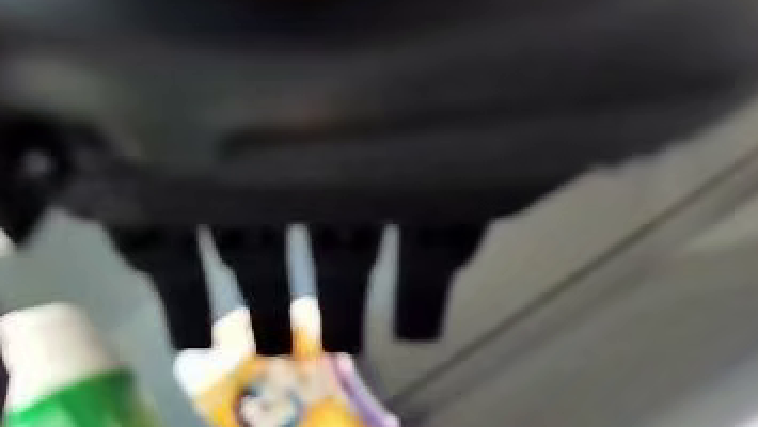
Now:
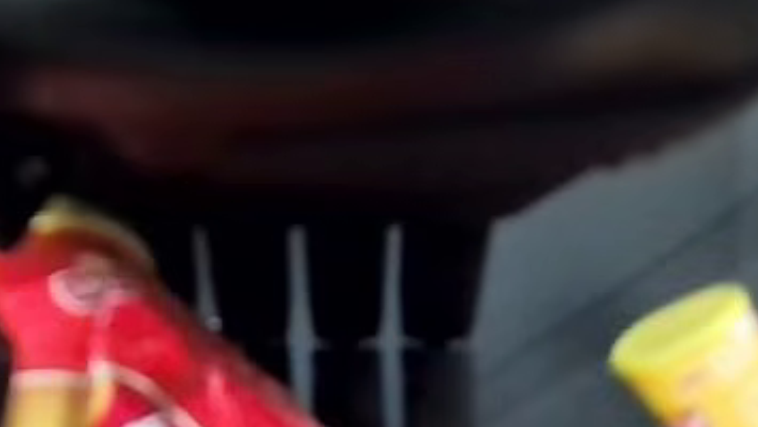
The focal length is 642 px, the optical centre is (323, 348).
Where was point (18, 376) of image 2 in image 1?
moved
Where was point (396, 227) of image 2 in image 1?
on the gripper
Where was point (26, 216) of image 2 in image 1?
on the gripper
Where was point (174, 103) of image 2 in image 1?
on the gripper
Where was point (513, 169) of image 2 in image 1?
on the gripper
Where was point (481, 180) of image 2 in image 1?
on the gripper
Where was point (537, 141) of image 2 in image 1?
on the gripper
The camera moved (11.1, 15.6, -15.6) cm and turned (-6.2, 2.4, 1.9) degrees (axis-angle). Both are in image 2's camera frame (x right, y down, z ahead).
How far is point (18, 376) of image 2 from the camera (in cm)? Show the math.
Same point in image 1: it moved, so can't triangulate
Depth by eye ≈ 7.1 cm
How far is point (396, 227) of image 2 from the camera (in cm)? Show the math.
Same point in image 1: it moves with the camera, so can't triangulate
Depth by eye ≈ 10.6 cm
